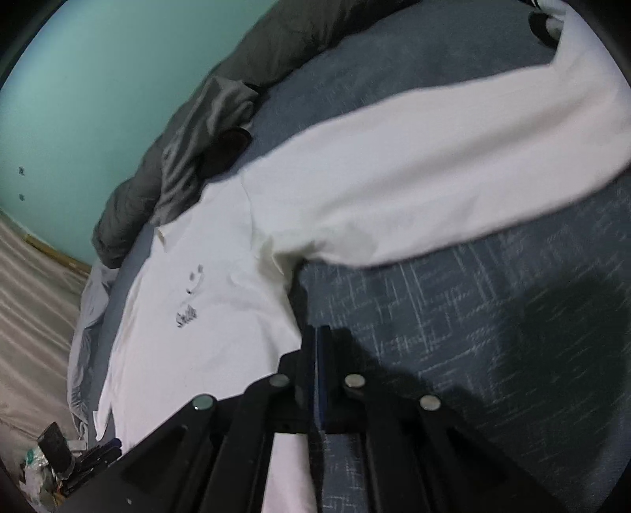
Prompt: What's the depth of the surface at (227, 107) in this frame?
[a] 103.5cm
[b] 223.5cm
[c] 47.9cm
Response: c

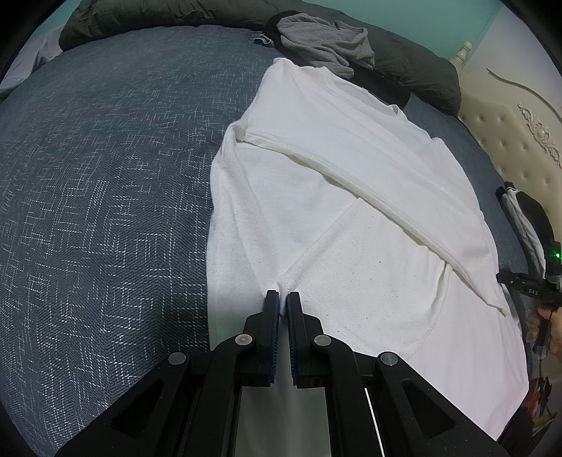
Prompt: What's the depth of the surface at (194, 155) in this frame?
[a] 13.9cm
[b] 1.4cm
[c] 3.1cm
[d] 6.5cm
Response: a

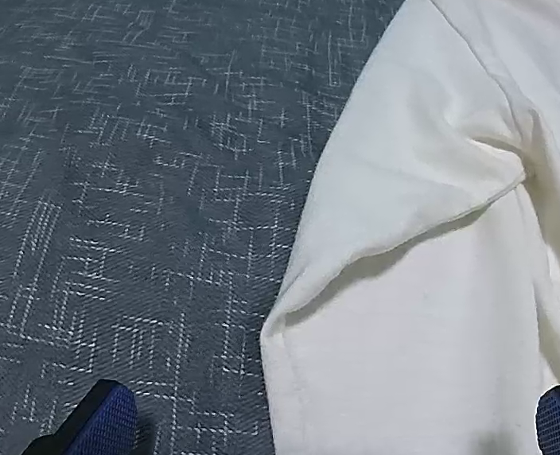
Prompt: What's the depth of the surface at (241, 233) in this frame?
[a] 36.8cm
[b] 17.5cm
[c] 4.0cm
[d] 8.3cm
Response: b

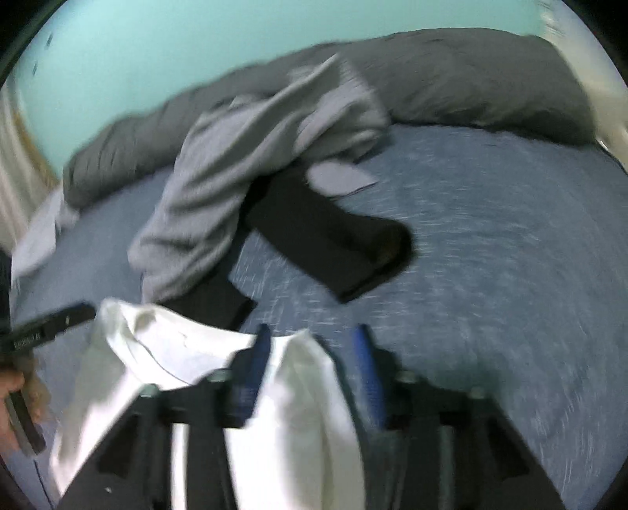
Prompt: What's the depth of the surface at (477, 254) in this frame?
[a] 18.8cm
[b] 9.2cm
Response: a

